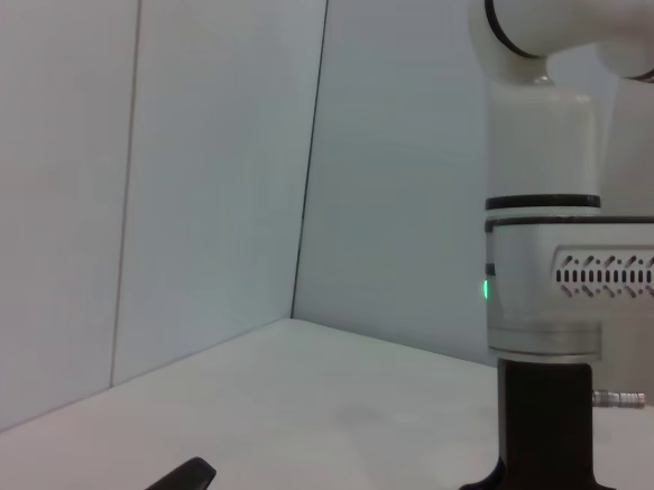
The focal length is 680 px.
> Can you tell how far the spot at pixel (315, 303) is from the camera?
99.0 centimetres.
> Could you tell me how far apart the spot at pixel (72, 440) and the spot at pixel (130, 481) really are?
7.9 centimetres.
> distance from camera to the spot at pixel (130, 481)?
51.4 centimetres.
